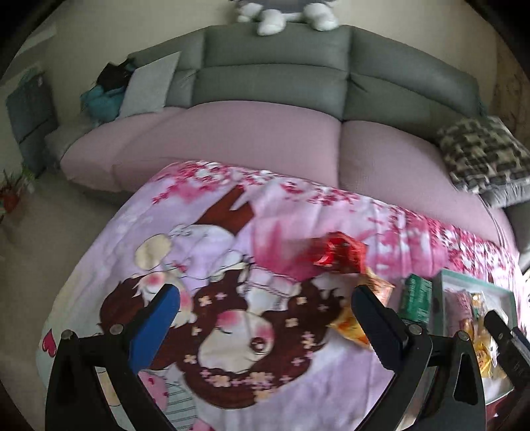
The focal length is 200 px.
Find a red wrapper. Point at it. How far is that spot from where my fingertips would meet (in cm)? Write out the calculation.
Where the fingertips would meet: at (263, 281), depth ≈ 13.1 cm
Red wrapper: at (335, 252), depth ≈ 24.1 cm
Forward = object depth - fingertip depth = 24.1 - 13.1 = 11.0 cm
Right of the fingertips ≈ 8.9 cm
Down from the fingertips ≈ -0.5 cm
Straight-line distance = sqrt(forward^2 + right^2 + down^2) = sqrt(11.0^2 + 8.9^2 + (-0.5)^2) = 14.2 cm
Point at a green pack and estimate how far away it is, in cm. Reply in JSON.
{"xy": [414, 307], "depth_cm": 19.5}
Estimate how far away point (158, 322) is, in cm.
8.0
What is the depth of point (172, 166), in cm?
43.9
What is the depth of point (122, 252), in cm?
27.1
